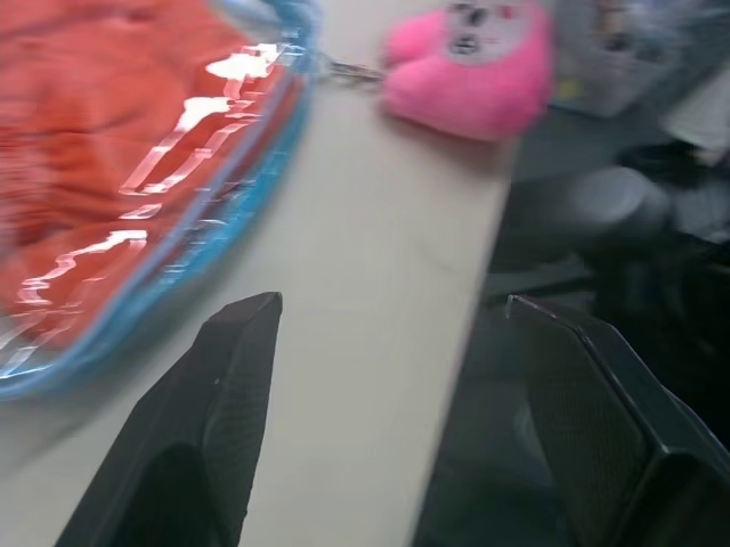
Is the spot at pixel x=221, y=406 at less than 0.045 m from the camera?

no

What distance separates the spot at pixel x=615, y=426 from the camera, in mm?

Looks like 62 mm.

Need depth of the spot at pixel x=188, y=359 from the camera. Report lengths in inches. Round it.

Depth: 3 in.

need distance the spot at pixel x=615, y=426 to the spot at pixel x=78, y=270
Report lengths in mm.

That's roughly 177 mm.

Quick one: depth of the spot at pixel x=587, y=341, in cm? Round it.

The camera is 7 cm from the spot at pixel x=587, y=341.

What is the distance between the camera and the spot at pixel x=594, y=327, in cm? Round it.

Looks like 8 cm.

